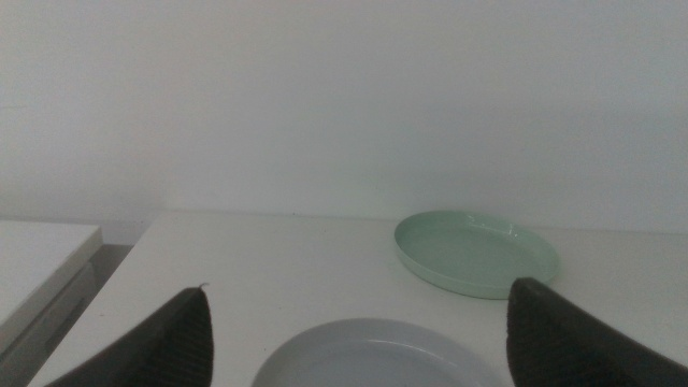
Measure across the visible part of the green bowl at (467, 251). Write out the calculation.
Physical size ≈ 18.1 cm
Edges: (396, 239), (556, 271)
Size in the image = √((556 - 396)² + (271 - 239)²) = 163 px
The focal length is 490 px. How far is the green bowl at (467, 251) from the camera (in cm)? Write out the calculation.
Distance from the camera = focal length · physical size / size in the image = 490 · 18.1 / 163 = 54.4 cm
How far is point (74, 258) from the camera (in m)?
0.54
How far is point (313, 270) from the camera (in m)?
0.53
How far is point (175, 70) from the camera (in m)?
0.58
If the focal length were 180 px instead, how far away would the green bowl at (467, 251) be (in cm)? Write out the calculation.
Distance from the camera = focal length · physical size / size in the image = 180 · 18.1 / 163 = 20.0 cm
